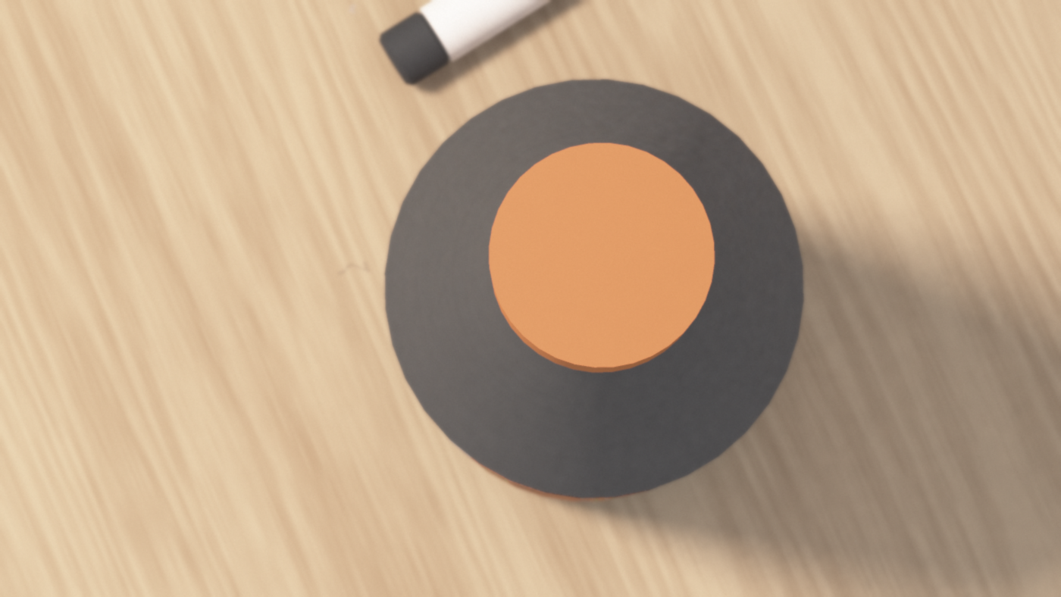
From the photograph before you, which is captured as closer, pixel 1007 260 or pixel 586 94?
pixel 586 94

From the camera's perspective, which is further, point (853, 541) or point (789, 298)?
point (853, 541)

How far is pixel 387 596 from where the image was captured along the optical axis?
0.53m

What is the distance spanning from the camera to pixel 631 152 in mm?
371

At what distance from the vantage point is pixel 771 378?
0.42 meters

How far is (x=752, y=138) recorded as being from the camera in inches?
21.29

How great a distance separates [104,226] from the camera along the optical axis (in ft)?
1.77

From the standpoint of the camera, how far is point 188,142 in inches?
21.30

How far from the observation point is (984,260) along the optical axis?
53.9 cm

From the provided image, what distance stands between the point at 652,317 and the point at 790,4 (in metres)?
0.19

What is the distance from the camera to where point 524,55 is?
54.2 centimetres

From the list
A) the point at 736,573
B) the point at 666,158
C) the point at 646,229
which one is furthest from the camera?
the point at 736,573

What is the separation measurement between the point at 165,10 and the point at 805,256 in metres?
0.13

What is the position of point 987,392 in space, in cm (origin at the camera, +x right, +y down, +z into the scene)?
(8.8, 1.8, 53.7)

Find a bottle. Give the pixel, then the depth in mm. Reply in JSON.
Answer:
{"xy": [593, 289], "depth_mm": 370}

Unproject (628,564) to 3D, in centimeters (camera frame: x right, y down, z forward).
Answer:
(1.9, 5.1, 53.4)

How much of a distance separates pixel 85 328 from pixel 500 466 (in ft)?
0.48

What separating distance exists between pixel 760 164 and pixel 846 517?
13.2 cm
